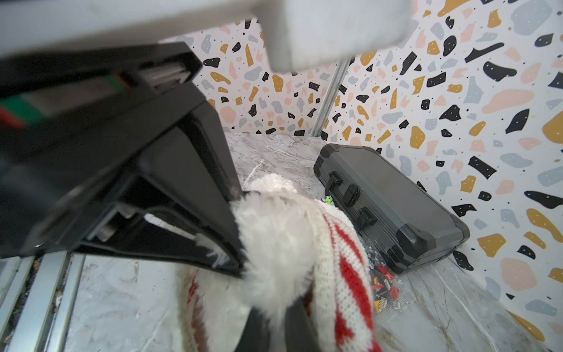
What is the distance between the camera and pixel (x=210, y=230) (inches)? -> Approximately 3.1 inches.
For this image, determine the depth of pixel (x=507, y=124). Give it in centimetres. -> That's 43.7 centimetres.
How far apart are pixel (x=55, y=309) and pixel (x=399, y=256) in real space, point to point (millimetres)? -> About 503 millimetres, straight-line.
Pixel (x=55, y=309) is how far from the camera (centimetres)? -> It's 22.3 centimetres away.
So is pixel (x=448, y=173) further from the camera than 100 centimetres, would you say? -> no
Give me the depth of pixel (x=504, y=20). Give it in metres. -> It's roughly 0.433 metres from the lens.
